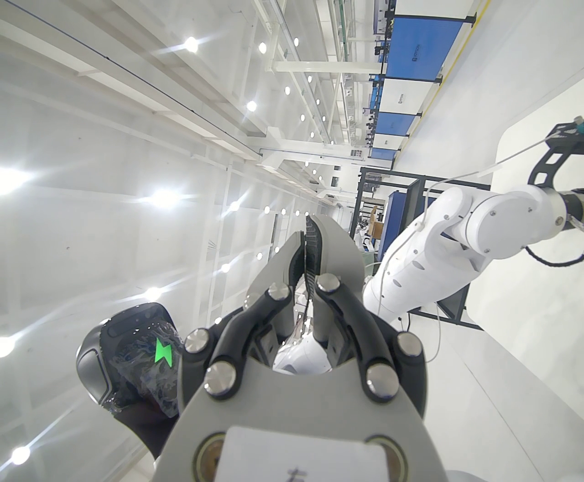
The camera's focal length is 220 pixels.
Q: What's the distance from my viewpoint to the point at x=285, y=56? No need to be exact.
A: The depth is 455 centimeters.
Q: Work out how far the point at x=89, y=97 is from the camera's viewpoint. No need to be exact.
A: Estimated at 238 centimeters.
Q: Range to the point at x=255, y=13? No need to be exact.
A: 370 centimeters, roughly.
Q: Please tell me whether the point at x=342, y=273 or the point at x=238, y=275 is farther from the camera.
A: Looks like the point at x=238, y=275.
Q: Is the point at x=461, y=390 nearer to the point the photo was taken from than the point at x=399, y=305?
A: No
